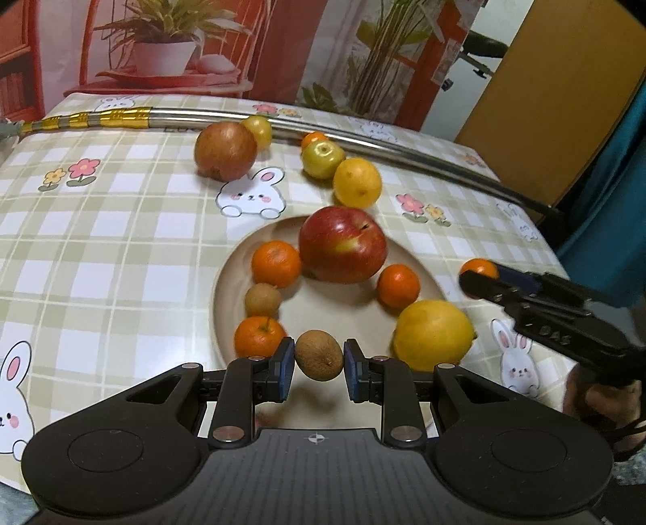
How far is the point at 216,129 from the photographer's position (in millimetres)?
261

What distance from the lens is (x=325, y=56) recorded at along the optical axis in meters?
0.571

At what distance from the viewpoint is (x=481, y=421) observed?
5.9 cm

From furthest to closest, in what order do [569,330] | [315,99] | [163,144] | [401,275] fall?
[315,99], [163,144], [401,275], [569,330]

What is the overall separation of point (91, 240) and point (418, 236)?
34.4 cm

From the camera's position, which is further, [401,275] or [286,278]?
[401,275]

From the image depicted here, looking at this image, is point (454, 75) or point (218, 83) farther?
point (454, 75)

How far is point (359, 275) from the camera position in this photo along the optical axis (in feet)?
0.728

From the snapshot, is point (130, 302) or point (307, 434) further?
point (130, 302)

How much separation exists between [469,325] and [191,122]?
1.268ft

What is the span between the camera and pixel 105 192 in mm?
244

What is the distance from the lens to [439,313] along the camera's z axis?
201mm

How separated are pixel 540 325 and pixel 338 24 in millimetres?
692

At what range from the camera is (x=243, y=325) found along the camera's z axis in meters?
0.182

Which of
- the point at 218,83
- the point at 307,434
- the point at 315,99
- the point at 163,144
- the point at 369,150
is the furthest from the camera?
the point at 315,99

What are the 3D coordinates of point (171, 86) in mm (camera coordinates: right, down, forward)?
(-326, -419, 526)

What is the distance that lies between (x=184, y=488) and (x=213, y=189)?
0.290 m

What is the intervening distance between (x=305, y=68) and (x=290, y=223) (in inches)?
21.68

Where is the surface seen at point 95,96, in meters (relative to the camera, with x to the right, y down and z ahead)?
(-0.403, -0.320, 0.364)

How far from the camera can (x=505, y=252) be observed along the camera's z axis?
38.5cm

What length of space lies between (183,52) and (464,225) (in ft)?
2.116

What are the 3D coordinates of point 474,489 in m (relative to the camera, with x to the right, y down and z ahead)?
(0.029, 0.040, 0.039)

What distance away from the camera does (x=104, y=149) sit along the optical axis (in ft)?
0.919
